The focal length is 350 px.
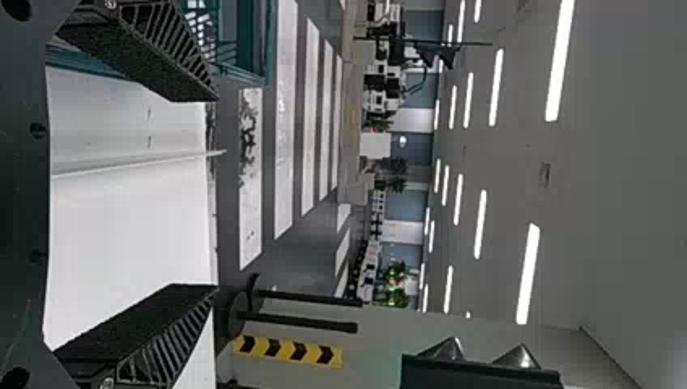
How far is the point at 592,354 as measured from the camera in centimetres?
251.1

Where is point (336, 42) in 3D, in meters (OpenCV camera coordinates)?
(-0.115, -2.302, 5.376)

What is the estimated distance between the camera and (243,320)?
2568 millimetres

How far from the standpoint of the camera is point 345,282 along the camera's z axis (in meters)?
8.958

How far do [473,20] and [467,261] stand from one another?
17.687 ft

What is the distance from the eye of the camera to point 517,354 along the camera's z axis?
5.780 ft

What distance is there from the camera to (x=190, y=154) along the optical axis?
511 millimetres

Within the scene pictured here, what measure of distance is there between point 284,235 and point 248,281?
0.859m

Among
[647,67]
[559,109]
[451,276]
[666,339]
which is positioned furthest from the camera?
[451,276]

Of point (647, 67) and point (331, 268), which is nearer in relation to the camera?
point (647, 67)

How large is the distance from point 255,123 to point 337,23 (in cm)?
358.1

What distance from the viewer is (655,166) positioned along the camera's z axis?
2210 millimetres

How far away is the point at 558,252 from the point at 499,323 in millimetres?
1020

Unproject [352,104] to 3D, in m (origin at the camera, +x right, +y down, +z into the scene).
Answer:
(0.177, -1.800, 7.161)

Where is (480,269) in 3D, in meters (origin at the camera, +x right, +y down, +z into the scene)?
(2.343, 1.323, 6.010)

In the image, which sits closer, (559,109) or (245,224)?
(245,224)

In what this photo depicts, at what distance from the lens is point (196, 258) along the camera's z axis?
59.3 centimetres

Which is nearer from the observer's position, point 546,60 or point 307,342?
point 307,342

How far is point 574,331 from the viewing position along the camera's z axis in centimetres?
281.9

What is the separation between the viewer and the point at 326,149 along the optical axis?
532.1 centimetres

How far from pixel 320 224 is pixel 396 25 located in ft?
18.214

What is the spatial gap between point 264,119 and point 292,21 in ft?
3.719

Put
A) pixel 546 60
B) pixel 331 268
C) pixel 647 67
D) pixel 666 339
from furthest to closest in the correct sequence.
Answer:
1. pixel 331 268
2. pixel 546 60
3. pixel 647 67
4. pixel 666 339
